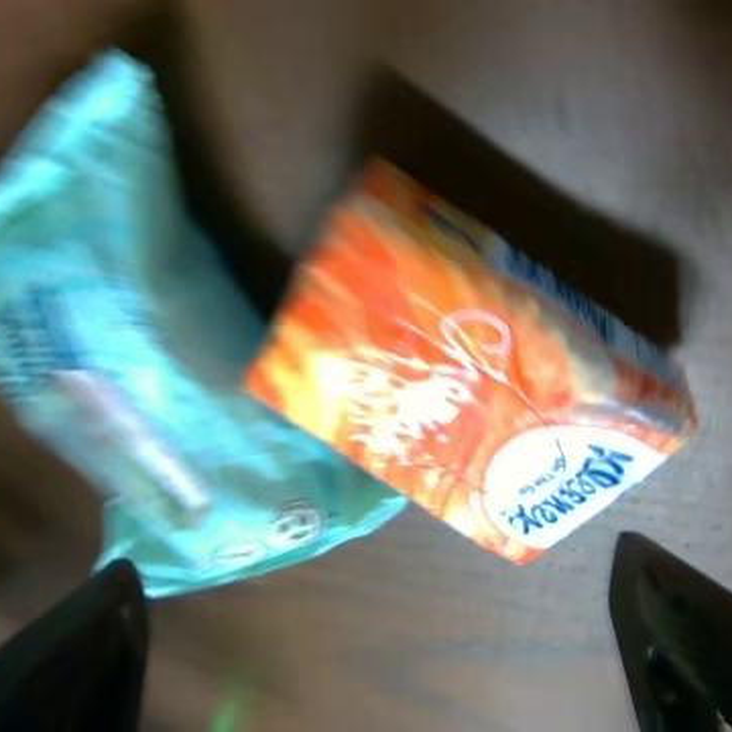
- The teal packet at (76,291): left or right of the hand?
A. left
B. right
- A. left
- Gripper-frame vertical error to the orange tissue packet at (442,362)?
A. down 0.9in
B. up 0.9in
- B. up 0.9in
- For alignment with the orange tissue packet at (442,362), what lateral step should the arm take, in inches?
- Right 0.6in.
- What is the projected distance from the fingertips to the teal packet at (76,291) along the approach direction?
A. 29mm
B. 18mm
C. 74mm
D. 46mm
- D. 46mm
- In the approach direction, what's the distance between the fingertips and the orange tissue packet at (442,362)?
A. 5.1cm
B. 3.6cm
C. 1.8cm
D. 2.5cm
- B. 3.6cm
